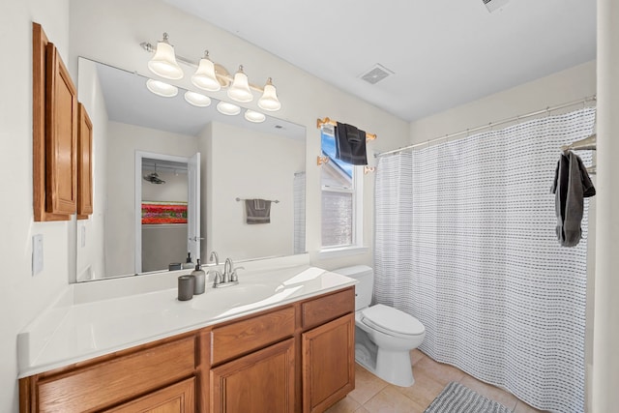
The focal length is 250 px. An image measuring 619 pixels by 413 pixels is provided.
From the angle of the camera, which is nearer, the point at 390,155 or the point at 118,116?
the point at 118,116

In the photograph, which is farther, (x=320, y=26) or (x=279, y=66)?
(x=279, y=66)

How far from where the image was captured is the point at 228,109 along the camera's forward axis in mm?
1682

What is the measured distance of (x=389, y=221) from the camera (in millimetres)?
2584

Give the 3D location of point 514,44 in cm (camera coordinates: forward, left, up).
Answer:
(174, -142, 113)

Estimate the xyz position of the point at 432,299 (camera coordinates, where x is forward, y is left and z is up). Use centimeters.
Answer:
(225, -111, -83)

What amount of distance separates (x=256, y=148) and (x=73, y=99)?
3.25ft

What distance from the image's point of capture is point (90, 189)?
1.19 m

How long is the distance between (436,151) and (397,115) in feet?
2.96

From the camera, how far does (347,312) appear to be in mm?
1626

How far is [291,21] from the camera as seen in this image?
5.18ft

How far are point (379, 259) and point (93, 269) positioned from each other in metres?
2.31

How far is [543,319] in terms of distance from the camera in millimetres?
1623

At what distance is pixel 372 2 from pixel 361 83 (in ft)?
2.72

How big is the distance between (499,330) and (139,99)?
9.29ft

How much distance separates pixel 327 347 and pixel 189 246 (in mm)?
1027

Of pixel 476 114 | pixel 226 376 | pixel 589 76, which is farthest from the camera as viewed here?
pixel 476 114

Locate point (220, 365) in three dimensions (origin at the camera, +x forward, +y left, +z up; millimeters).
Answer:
(1080, 386, -684)

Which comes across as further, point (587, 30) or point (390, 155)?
point (390, 155)

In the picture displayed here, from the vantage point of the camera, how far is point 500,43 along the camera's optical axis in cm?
173

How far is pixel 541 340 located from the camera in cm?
163

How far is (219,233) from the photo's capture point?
1.64m

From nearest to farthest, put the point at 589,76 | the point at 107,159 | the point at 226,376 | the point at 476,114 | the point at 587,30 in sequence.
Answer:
the point at 226,376 < the point at 107,159 < the point at 587,30 < the point at 589,76 < the point at 476,114
